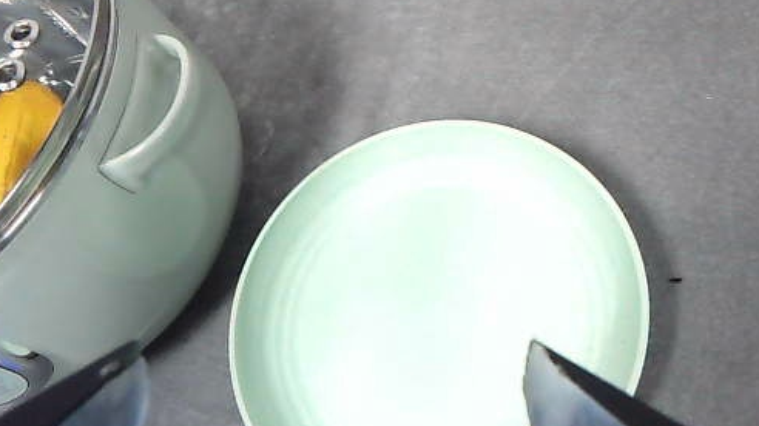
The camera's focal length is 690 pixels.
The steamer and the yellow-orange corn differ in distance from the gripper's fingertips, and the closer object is the steamer.
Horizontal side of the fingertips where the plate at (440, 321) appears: right
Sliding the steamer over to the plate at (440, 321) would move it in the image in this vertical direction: down.
